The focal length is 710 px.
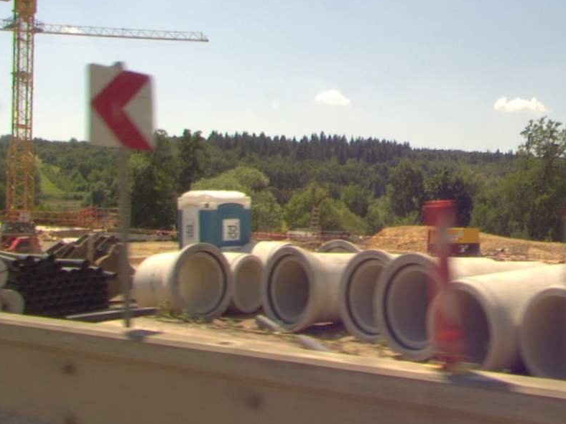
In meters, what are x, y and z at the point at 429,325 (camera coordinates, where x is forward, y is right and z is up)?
(9.58, 2.01, -1.52)

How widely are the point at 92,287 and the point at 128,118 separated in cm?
635

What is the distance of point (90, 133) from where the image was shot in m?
4.71

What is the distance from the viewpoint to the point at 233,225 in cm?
1526

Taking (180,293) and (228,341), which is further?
(180,293)

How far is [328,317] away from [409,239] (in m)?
30.9

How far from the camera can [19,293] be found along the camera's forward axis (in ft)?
32.9

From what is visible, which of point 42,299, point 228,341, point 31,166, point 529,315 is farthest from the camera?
point 31,166

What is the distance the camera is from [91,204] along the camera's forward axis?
65692 mm

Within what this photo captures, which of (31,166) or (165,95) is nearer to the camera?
(165,95)

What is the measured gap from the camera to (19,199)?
83951 millimetres

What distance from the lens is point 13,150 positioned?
85140mm

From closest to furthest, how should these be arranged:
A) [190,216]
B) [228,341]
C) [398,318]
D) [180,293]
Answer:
[228,341] < [398,318] < [180,293] < [190,216]

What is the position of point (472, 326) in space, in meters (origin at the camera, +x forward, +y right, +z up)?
(8.33, 2.29, -1.34)

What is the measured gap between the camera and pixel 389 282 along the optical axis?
935 cm

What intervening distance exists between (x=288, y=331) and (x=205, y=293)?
4447 mm

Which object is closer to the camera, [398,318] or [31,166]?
[398,318]

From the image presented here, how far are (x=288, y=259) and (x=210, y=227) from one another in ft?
11.9

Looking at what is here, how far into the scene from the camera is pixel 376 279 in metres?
10.9

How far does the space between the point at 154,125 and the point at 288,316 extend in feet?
23.2

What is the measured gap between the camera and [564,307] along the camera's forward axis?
7.41 m

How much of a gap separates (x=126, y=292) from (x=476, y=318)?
1102cm

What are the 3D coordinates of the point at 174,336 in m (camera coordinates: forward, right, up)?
(8.78, -1.23, -1.41)
